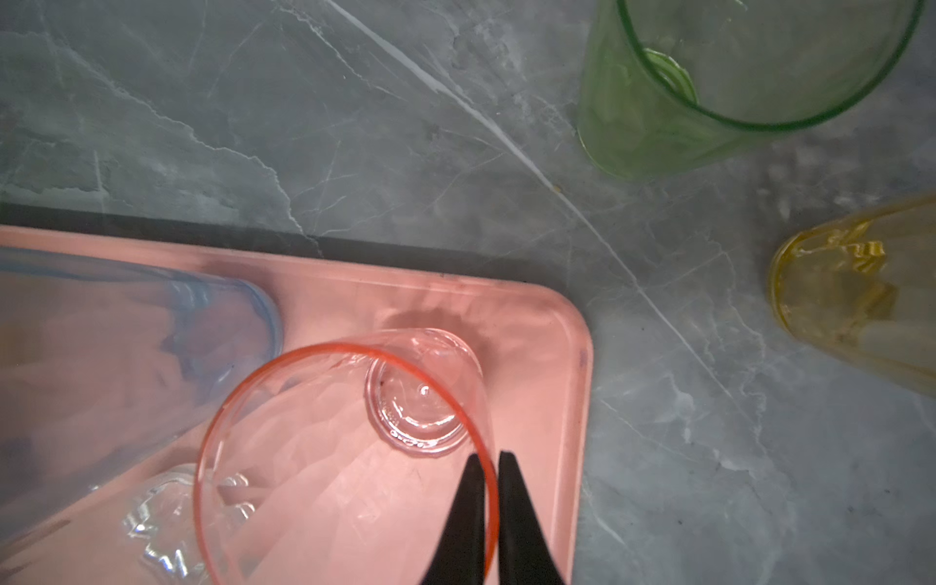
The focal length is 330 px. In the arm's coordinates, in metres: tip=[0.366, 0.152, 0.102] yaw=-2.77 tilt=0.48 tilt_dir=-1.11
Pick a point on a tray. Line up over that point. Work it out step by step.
Tray: at (524, 330)
Spot straight below the gripper: (485, 469)
Offset right in the image ≈ 0.018 m
Offset up in the image ≈ 0.027 m
Image right, in the arm's axes = (cos(yaw), sin(yaw)) = (cos(-2.77), sin(-2.77)) = (-0.932, -0.363)
Image up, in the arm's axes = (-sin(yaw), cos(yaw)) = (0.363, -0.932)
Move = offset right × image right + offset up × image up = 0.018 × (-0.932, -0.363) + 0.027 × (0.363, -0.932) = (-0.007, -0.032) m
Target = tip + move = (0.366, 0.152) + (-0.007, -0.032) = (0.359, 0.120) m
Length of the move = √((-0.007)² + (-0.032)²) = 0.033 m
Lined up already (within 0.02 m)? 0.033 ≥ 0.02, so no
